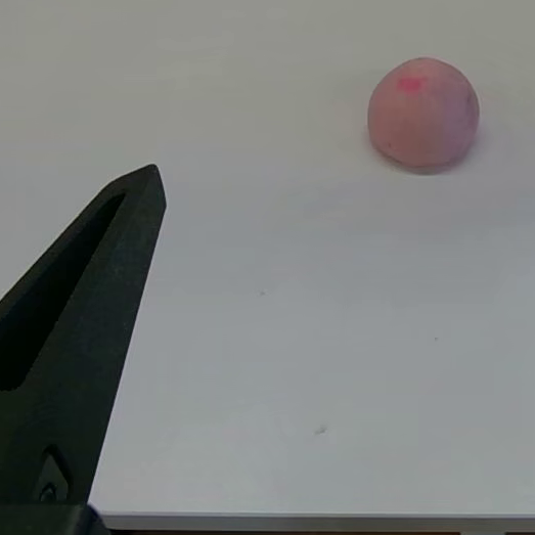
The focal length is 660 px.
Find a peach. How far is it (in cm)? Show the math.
Position in the image: (422, 112)
Opposite edges: (423, 57), (423, 173)
Size in the image = 173 - 57 = 116 px
True size ≈ 6.4 cm
Distance = focal length × true size / size in the image = 660 × 6.4 / 116 = 36.4 cm
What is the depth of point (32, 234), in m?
0.346
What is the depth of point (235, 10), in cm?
51.4
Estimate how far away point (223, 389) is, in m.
0.282
